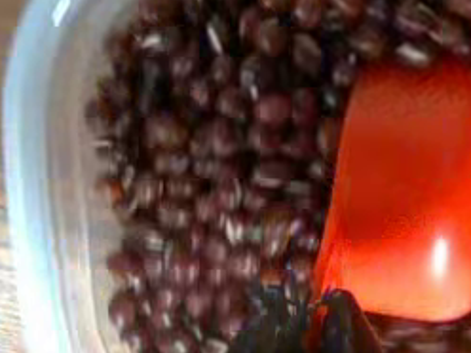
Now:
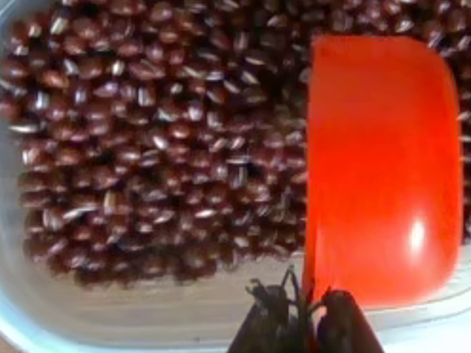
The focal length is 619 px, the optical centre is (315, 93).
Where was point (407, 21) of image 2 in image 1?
out of view
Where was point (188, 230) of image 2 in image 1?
hidden
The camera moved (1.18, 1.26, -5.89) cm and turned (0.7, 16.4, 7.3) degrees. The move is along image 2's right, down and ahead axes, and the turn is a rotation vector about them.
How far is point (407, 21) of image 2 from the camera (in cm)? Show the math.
Match in image 1: out of view, so can't triangulate
Depth by eye ≈ 17.5 cm
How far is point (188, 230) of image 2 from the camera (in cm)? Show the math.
Match in image 1: hidden, so can't triangulate
Depth by eye ≈ 18.3 cm
